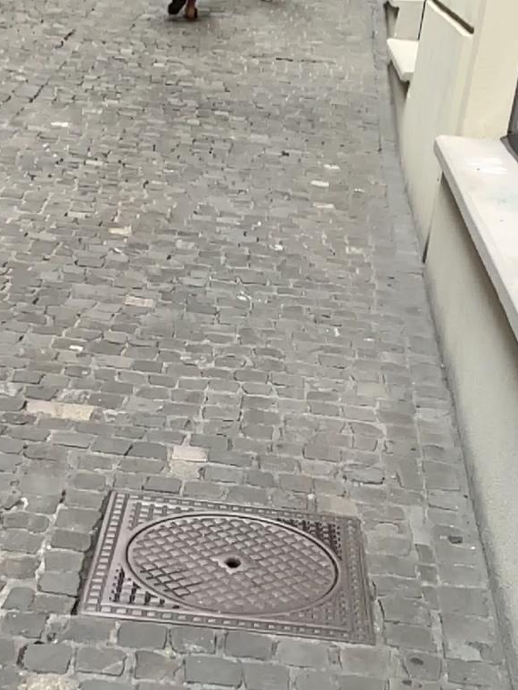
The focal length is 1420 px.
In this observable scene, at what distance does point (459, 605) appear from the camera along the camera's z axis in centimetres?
296

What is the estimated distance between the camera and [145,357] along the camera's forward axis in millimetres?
4188

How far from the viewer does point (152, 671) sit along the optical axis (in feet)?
8.52

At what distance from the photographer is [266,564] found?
3.05 m

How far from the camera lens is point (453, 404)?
394 centimetres

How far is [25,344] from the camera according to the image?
4169mm
